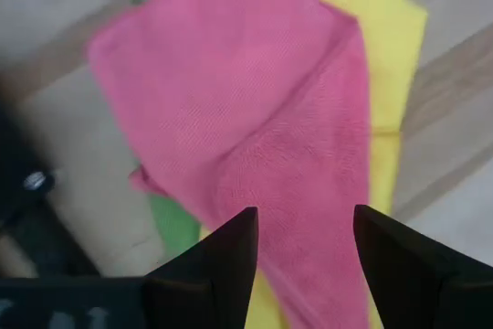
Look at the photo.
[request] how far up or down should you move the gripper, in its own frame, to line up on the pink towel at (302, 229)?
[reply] 2.1 inches down
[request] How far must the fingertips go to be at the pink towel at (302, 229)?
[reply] 3.8 inches
